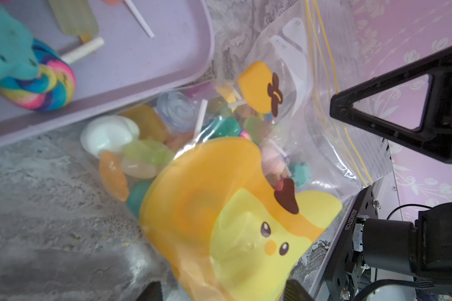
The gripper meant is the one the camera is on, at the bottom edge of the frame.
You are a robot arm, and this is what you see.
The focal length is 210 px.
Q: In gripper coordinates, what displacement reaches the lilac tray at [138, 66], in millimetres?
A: 47 mm to the left / 84 mm up / 63 mm forward.
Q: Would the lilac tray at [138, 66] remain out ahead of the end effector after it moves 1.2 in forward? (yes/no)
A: Yes.
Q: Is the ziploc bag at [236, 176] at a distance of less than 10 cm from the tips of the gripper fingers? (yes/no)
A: Yes.
